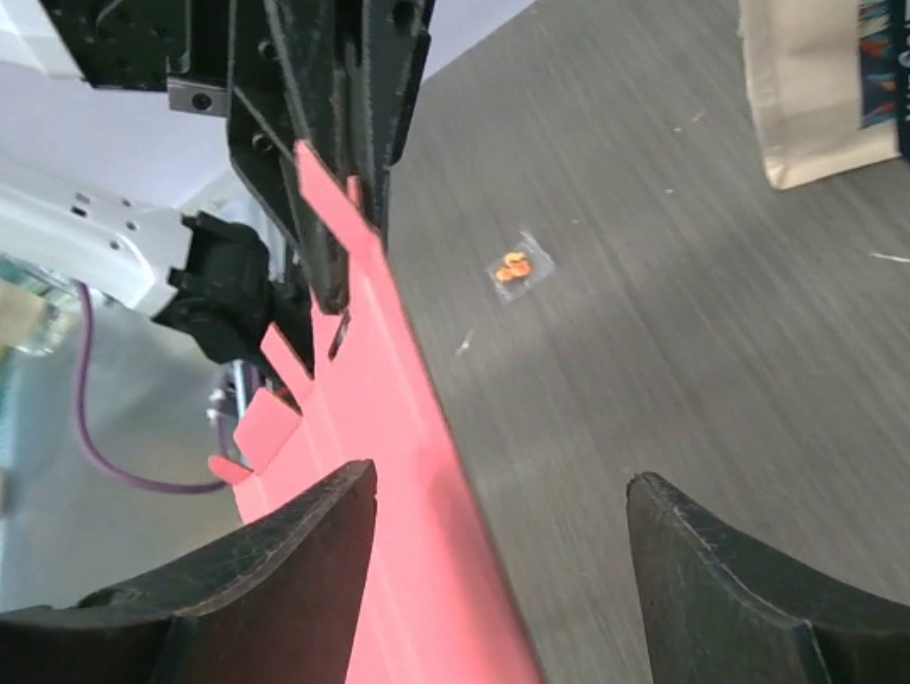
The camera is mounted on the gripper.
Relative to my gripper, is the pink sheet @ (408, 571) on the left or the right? Left
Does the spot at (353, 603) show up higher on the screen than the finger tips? No
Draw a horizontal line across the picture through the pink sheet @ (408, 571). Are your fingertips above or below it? Above
